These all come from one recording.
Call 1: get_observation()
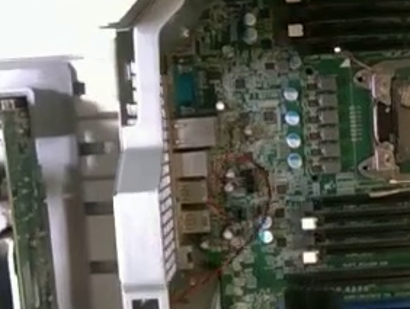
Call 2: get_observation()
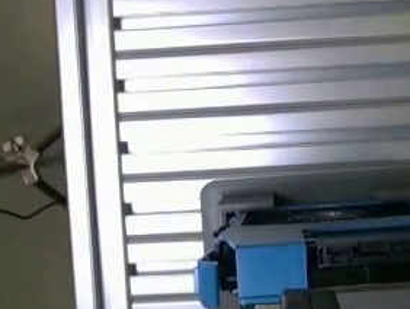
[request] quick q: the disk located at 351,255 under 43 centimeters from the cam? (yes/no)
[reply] Yes
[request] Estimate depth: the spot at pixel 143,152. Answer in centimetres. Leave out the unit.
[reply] 38.4
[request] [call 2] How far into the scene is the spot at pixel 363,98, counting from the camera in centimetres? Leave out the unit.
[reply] 36.0
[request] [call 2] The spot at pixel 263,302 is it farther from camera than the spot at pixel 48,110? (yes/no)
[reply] No
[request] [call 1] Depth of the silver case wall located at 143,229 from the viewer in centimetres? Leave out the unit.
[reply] 21.3
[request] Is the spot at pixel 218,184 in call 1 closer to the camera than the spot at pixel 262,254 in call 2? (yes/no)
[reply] No
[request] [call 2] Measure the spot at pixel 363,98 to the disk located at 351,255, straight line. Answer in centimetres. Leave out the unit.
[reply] 17.2
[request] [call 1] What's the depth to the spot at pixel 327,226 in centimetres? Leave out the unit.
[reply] 35.1
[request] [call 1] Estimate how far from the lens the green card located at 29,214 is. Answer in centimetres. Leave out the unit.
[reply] 33.3
